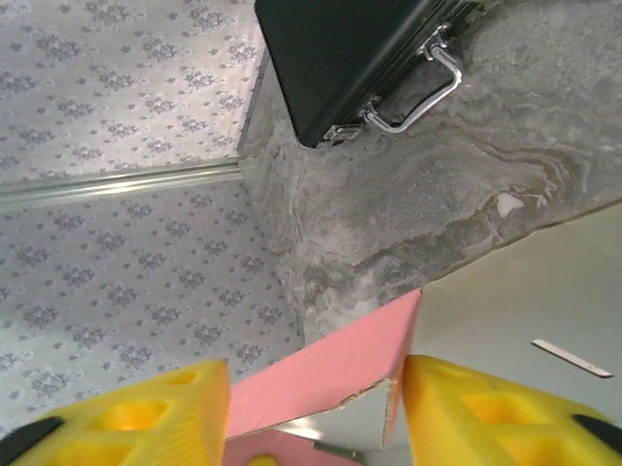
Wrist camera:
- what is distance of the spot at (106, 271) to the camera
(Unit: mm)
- 719 millimetres
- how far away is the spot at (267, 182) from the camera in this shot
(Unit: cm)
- 72.7 centimetres
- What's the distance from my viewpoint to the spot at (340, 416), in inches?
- 7.7 inches
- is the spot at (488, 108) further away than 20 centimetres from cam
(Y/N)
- Y
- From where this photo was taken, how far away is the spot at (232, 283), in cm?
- 78.8 centimetres
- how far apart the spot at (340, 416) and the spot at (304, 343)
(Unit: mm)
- 554 millimetres
